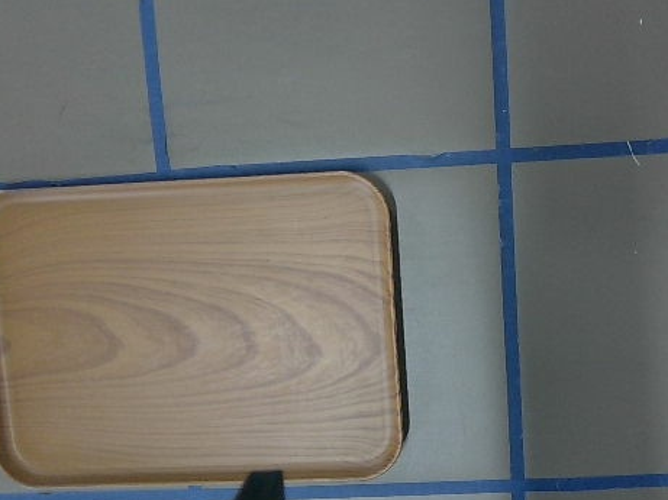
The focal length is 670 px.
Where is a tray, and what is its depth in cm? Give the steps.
Location: (178, 329)
Endpoints: (176, 181), (193, 482)
Apparent size = √((193 − 176)² + (482 − 181)²) = 301 px
True size ≈ 22.7 cm
Distance = focal length × true size ÷ apparent size = 670 × 22.7 ÷ 301 = 50.5 cm
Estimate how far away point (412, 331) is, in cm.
48.9
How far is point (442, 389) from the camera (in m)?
0.492
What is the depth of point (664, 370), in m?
0.482
